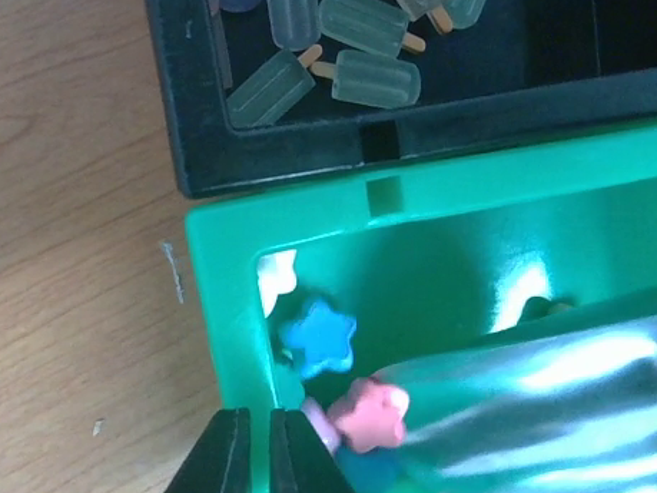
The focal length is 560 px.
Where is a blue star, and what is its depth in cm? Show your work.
Position in the image: (319, 336)
Opposite edges: (299, 352), (355, 322)
Apparent size = sqrt((355 - 299)^2 + (352 - 322)^2) = 64 px
Physical size: about 1.9 cm
Depth = focal length * physical size / apparent size = 560 * 1.9 / 64 = 16.6 cm
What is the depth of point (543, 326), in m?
0.15
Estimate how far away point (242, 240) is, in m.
0.09
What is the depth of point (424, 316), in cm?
18.3
